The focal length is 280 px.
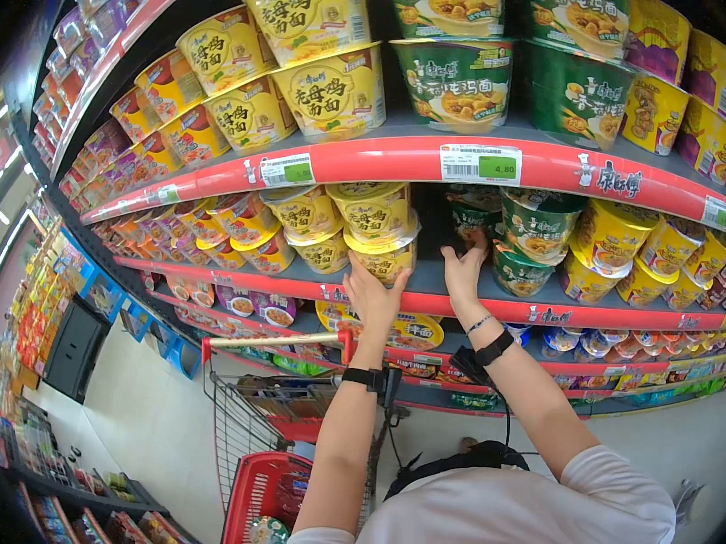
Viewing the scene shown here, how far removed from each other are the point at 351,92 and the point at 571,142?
0.763 ft

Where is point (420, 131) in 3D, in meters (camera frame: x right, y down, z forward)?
(0.060, -0.150, 0.266)

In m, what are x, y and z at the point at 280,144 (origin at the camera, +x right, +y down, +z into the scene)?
(-0.115, -0.174, 0.343)

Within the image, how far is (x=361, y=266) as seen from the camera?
0.498 meters

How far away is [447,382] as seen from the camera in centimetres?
88.9

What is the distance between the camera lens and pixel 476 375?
15.11 inches

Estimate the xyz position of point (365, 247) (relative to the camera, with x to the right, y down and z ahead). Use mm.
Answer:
(4, -39, 456)

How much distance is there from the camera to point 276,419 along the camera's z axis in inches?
31.05

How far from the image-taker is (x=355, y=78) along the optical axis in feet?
0.770

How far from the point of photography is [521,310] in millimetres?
433

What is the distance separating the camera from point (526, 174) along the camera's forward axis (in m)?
0.236

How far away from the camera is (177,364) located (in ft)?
4.877

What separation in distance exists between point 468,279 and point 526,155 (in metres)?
0.220

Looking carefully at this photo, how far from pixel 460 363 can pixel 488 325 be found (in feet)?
0.260

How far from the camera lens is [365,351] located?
1.383 ft

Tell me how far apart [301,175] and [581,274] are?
1.454 feet
